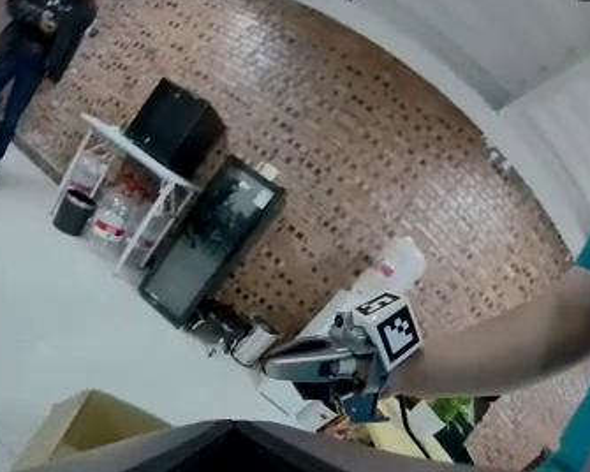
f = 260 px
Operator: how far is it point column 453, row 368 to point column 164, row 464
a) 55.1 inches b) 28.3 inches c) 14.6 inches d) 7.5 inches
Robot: c
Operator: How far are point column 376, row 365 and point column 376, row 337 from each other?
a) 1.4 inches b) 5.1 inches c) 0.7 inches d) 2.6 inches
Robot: a
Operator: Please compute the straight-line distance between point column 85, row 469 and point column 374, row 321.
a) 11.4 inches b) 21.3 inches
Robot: a
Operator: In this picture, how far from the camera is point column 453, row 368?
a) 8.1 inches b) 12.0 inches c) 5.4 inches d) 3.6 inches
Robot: b
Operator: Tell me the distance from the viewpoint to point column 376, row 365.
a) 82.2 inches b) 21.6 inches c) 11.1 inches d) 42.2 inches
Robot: c
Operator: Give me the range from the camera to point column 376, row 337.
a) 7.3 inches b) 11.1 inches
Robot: b
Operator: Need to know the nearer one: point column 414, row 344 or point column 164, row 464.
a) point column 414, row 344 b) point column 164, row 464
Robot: b
